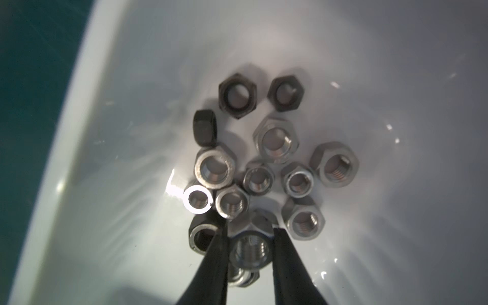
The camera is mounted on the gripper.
How far is the dull black nut at (204, 119) from me, looking through this camera? Give it in m.
Roughly 0.091 metres from the viewpoint.

Quick check: width of the dull black nut at (204, 119)? Give it in m.
About 0.013 metres, judging by the image.

How wide does the silver nut at (334, 162) measure? Give it in m.
Approximately 0.025 metres.

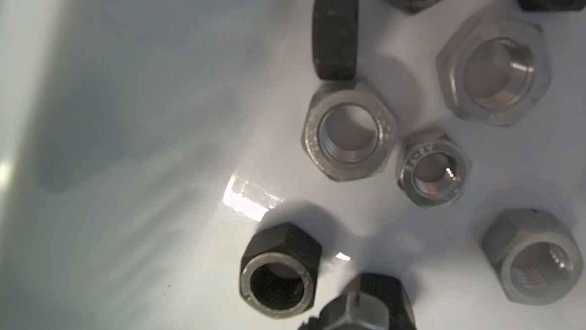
How far is the silver nut at (531, 250) from me, looking through this camera? Give it in m.
Roughly 0.105 metres from the viewpoint.

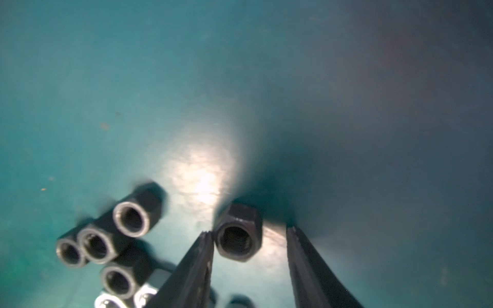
How far is the black nut at (238, 225) from me, looking through this camera? Give it in m.
Roughly 0.082 metres from the viewpoint.

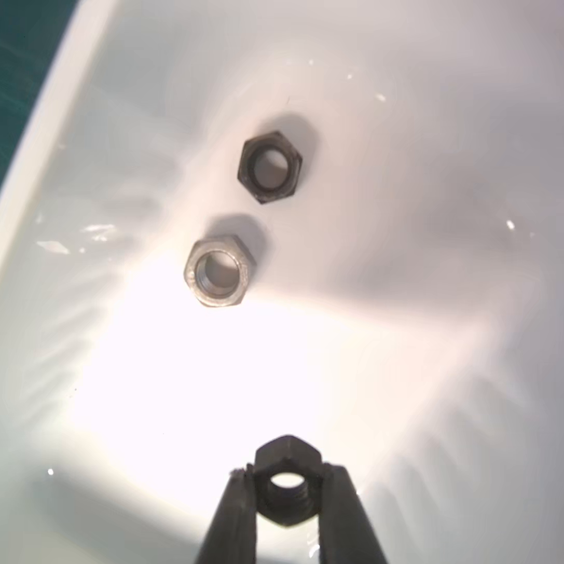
How far is the black nut at (289, 507) from me, looking through this camera? Give it in m.
Roughly 0.092 metres from the viewpoint.

